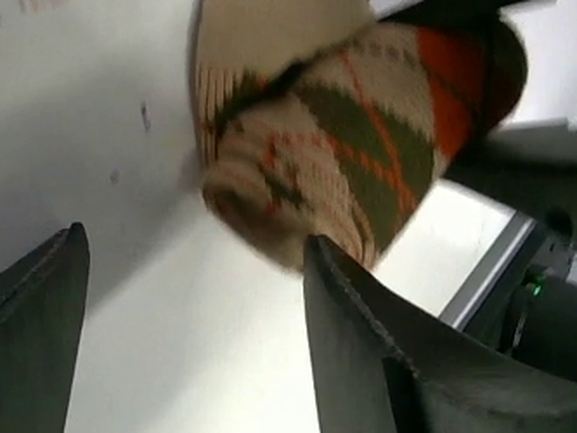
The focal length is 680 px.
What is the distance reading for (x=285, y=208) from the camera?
0.501 ft

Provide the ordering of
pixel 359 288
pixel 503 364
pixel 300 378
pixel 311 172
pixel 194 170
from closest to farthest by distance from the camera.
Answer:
pixel 503 364 → pixel 359 288 → pixel 311 172 → pixel 194 170 → pixel 300 378

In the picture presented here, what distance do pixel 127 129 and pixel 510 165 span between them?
0.09m

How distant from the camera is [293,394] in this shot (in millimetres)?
248

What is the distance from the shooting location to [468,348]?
3.54 inches

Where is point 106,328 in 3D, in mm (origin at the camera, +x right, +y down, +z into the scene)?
(-45, 27, 165)

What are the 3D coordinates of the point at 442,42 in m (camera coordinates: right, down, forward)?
(0.038, -0.043, 0.171)

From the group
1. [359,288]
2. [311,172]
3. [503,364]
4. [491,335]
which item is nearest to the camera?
[503,364]

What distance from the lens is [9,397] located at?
0.10 metres

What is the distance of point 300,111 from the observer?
156 millimetres

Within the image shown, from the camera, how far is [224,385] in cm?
21.1

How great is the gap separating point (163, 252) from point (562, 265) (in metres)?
0.35

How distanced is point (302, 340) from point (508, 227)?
0.20m

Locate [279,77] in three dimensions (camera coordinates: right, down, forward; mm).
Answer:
(-2, -34, 165)

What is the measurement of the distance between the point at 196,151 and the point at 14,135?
0.176 feet

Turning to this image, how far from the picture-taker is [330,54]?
16.7cm

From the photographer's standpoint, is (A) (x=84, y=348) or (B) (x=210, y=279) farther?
(B) (x=210, y=279)

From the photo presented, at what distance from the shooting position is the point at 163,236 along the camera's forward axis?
17.3 centimetres

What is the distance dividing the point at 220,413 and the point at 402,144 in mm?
106

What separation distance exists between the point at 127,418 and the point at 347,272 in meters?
0.09

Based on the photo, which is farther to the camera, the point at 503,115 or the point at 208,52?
the point at 503,115

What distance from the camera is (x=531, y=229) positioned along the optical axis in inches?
16.55

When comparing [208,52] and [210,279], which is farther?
[210,279]
